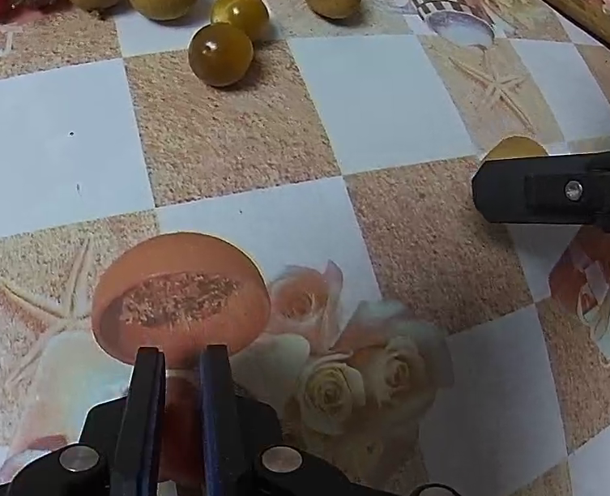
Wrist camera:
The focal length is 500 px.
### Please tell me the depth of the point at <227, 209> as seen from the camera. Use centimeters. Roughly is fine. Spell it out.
sixteen centimetres

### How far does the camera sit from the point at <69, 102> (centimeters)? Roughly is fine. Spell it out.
fifteen centimetres

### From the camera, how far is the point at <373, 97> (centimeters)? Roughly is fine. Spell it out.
nineteen centimetres

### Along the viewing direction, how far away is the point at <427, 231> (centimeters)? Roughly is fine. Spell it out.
eighteen centimetres

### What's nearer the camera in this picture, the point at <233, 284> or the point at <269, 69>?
the point at <233, 284>

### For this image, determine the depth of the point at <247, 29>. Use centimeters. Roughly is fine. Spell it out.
seventeen centimetres

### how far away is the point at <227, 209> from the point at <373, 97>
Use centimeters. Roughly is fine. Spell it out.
eight centimetres

